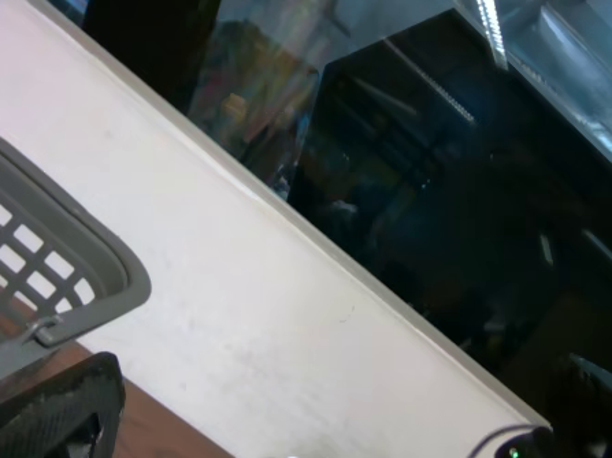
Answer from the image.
**Question:** What side-to-side motion aligns the claw with the basket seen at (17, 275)? Tell me briefly.
**Answer:** Estimate: 26.9 centimeters left.

**Question:** how much further forward from the fingertips to the basket
Tell me briefly.
**Answer:** Approx. 24.7 centimeters.

